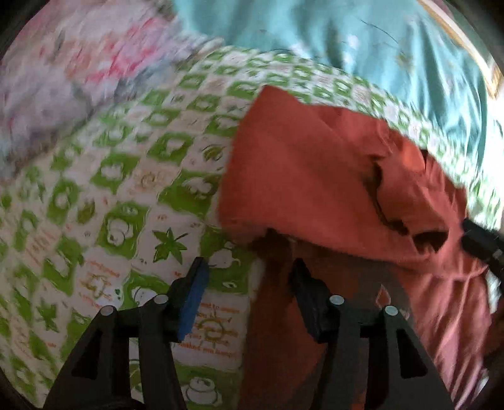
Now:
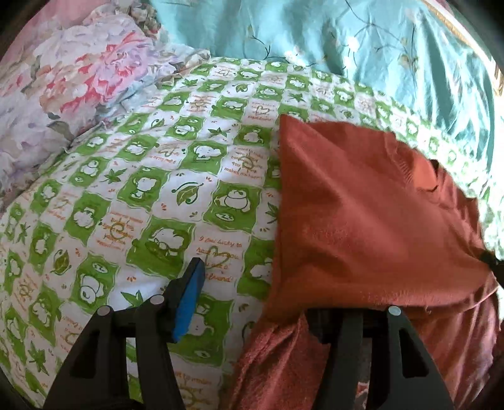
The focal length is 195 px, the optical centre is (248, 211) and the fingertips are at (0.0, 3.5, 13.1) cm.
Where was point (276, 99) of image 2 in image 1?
[283, 85]
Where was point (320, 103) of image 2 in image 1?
[321, 91]
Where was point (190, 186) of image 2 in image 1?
[216, 147]
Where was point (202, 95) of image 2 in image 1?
[217, 77]
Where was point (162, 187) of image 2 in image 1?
[189, 147]
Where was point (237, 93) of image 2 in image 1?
[249, 78]
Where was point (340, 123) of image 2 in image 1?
[337, 107]
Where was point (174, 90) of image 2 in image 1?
[191, 71]
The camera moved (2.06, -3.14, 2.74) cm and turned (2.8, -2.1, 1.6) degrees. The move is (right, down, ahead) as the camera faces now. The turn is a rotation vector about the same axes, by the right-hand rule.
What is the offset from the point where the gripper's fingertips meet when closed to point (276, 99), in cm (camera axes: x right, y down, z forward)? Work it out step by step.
Same point in image 1: (283, 85)
Lens distortion: too large to triangulate
Depth by eye: about 23.1 cm
Right of the camera: about 3.9 cm
Down from the camera: about -15.2 cm
From the fingertips = (right, down, depth) - fingertips = (3.9, -15.2, 23.1) - (0.0, 3.5, 13.1) = (3.9, -18.7, 10.0) cm
Between the fingers? no
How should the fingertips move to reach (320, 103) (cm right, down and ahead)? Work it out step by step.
Same point in image 1: (321, 91)
Lens distortion: too large to triangulate
Depth by eye: about 23.8 cm
Right of the camera: about 10.5 cm
Down from the camera: about -15.8 cm
From the fingertips = (right, down, depth) - fingertips = (10.5, -15.8, 23.8) - (0.0, 3.5, 13.1) = (10.5, -19.3, 10.7) cm
Between the fingers? no
